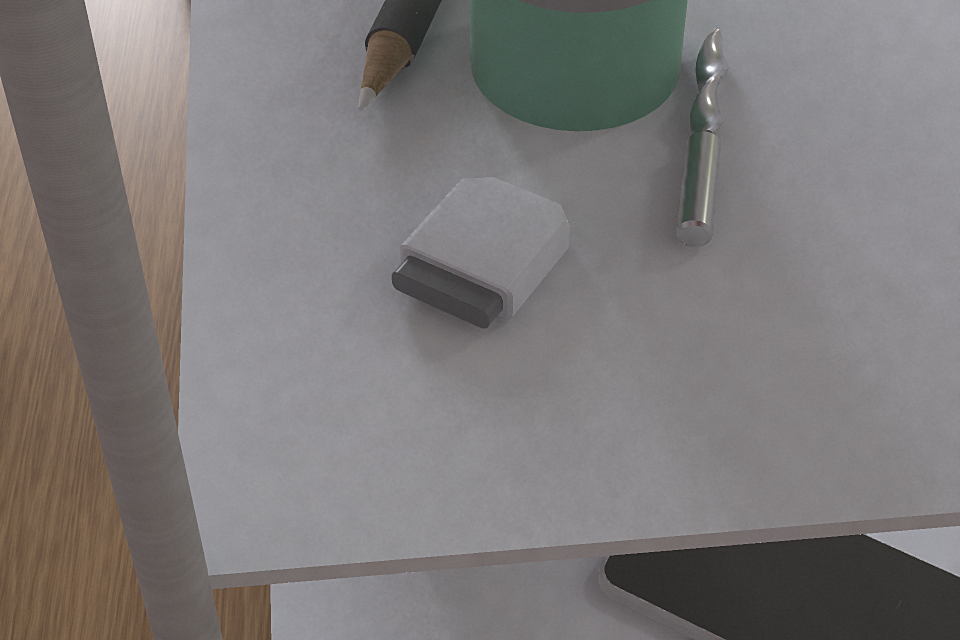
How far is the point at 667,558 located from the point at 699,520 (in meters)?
0.280

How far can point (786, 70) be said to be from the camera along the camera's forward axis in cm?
47.4

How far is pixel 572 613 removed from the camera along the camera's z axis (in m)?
0.635

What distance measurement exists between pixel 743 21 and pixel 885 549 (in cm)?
24.8

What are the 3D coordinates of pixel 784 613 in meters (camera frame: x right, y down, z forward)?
(0.114, 0.110, 0.625)

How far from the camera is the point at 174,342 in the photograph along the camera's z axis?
2.419 ft

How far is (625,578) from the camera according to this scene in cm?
63.6

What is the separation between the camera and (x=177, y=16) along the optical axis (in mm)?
898

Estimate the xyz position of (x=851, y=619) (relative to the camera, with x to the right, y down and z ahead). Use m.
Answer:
(0.139, 0.112, 0.623)

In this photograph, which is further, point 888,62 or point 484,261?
point 888,62

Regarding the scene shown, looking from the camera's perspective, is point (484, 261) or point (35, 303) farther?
point (35, 303)

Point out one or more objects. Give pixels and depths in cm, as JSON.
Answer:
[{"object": "plug", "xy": [482, 250], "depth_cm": 41.0}]

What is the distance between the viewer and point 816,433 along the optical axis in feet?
1.261

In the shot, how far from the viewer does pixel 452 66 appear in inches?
18.74

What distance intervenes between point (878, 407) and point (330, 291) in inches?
5.36

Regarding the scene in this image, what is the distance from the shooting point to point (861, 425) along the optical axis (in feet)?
1.266

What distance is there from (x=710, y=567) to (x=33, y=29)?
1.470 ft

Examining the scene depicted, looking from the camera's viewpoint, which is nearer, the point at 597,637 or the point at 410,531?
the point at 410,531
